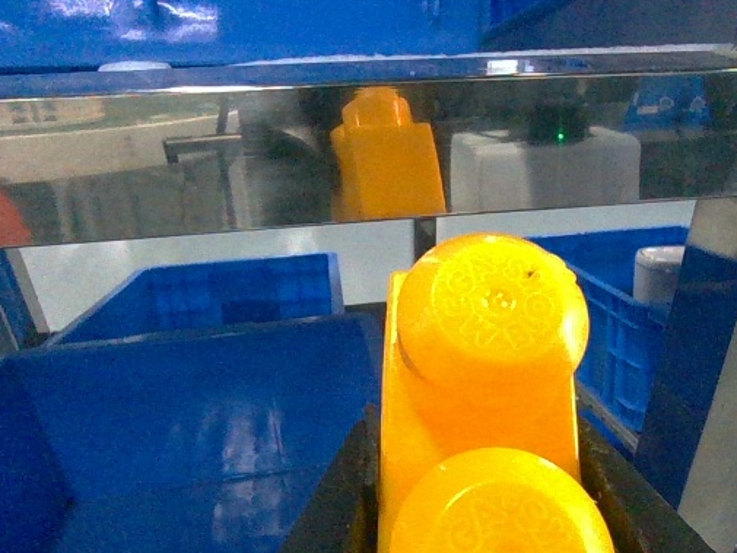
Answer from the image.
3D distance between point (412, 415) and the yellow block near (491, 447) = 1.3 centimetres
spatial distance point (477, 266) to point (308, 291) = 94.9 centimetres
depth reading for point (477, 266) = 7.6 centimetres
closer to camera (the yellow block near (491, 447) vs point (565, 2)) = the yellow block near (491, 447)
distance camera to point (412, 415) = 7.9 centimetres
